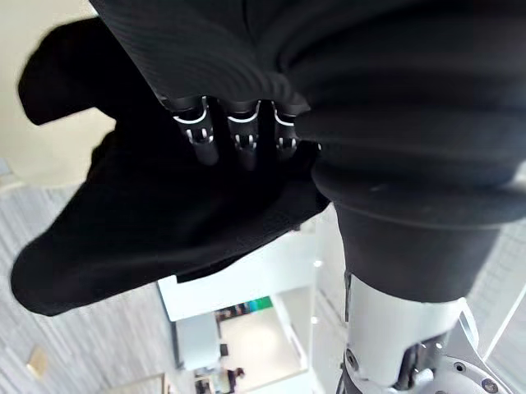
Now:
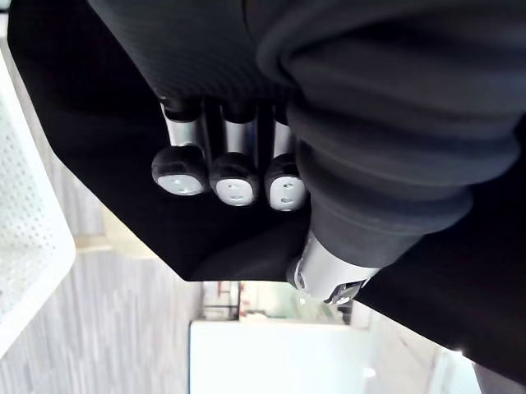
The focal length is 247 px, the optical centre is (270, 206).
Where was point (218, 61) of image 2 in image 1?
on the gripper
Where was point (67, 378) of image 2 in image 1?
[42, 325]
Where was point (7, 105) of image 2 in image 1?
out of view
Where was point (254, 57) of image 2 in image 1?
on the gripper
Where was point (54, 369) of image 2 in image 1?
[24, 320]
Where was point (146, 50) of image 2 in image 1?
on the gripper
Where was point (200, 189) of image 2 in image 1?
moved
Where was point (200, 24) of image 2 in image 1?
on the gripper
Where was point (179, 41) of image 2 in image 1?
on the gripper
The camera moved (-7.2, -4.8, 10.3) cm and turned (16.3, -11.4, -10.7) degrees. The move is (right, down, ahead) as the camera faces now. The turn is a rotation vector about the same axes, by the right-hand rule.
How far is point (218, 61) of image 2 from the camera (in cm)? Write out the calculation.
Match in image 1: it moves with the camera, so can't triangulate
Depth ≈ 7.1 cm
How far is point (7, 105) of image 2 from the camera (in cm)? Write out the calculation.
Match in image 1: out of view, so can't triangulate
Depth ≈ 23.8 cm
